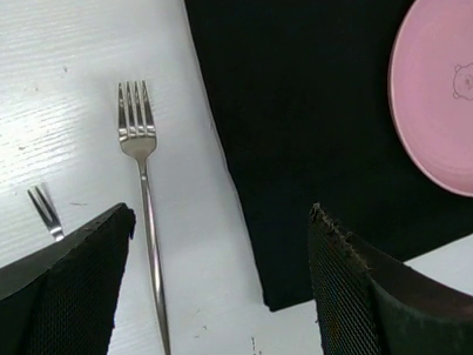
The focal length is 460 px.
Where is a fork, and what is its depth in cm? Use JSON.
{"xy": [136, 129], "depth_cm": 34.4}
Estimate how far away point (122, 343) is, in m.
0.361
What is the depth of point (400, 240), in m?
0.410
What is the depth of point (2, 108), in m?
0.320
